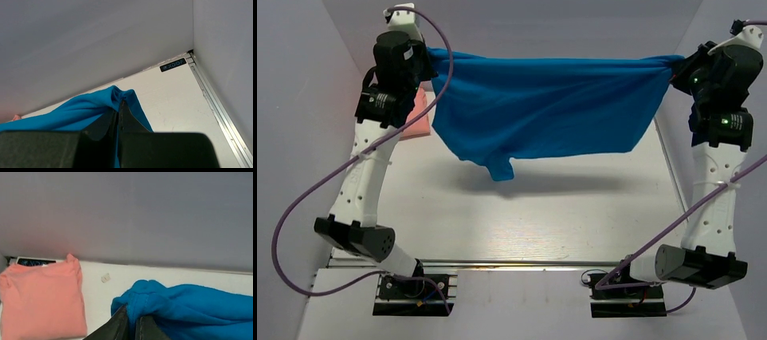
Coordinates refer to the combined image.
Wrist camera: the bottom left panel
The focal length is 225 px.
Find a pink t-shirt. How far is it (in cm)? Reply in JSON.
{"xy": [41, 301], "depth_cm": 55.8}
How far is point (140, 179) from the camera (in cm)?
43.3
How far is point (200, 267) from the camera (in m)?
0.70
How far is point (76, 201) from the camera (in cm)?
48.5
